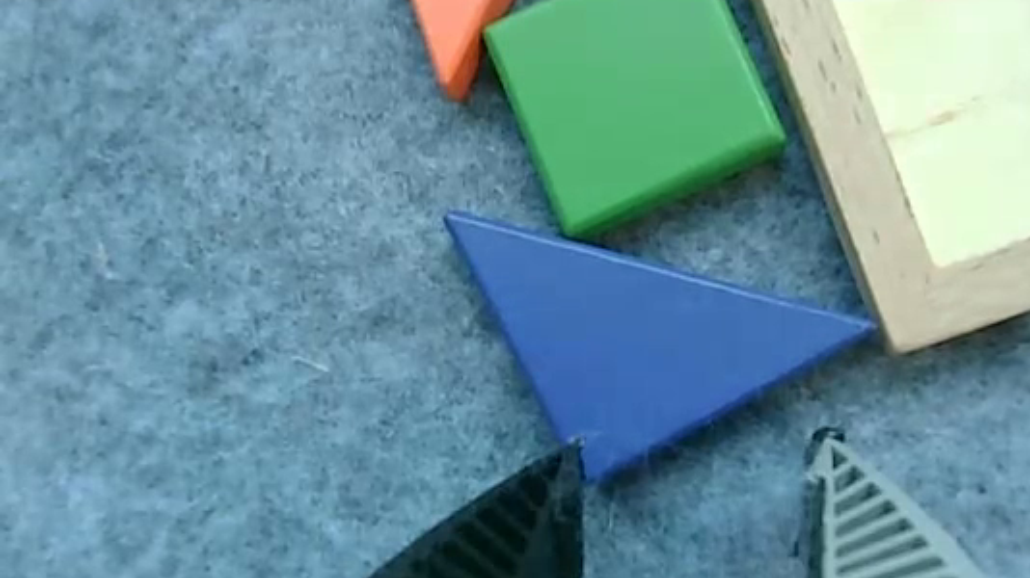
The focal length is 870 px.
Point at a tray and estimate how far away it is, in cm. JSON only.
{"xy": [849, 187], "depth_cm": 12.2}
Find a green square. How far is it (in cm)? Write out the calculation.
Position in the image: (633, 81)
Endpoints: (524, 137), (744, 39)
Apparent size = √((744 - 524)² + (137 - 39)²) = 241 px
True size ≈ 3.5 cm
Depth = focal length · true size / apparent size = 870 · 3.5 / 241 = 12.6 cm
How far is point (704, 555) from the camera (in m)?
0.129
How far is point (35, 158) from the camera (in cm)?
14.5
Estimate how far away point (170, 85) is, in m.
0.143
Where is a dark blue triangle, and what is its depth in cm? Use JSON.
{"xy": [649, 341], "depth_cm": 12.3}
